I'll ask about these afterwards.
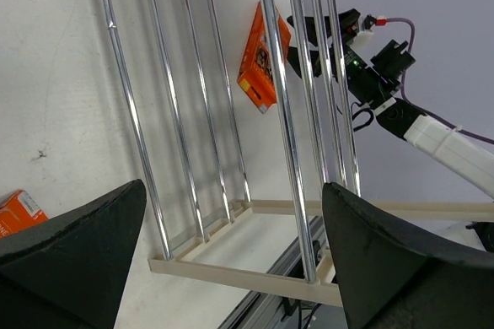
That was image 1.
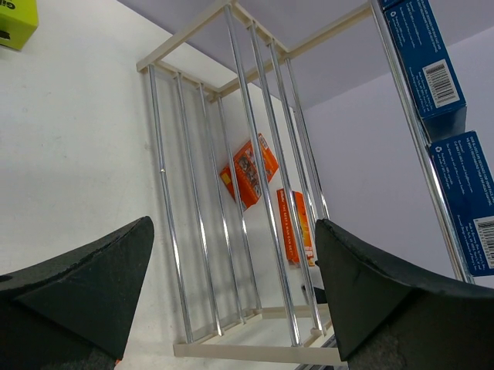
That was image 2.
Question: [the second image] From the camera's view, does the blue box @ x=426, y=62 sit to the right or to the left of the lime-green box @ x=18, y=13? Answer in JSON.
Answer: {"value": "right"}

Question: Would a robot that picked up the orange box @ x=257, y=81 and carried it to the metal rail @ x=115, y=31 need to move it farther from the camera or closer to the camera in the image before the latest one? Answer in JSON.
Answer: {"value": "closer"}

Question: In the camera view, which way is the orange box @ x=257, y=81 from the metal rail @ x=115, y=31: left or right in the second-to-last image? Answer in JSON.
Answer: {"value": "right"}

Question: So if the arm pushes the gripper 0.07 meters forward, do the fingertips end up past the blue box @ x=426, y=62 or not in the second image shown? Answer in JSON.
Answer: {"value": false}

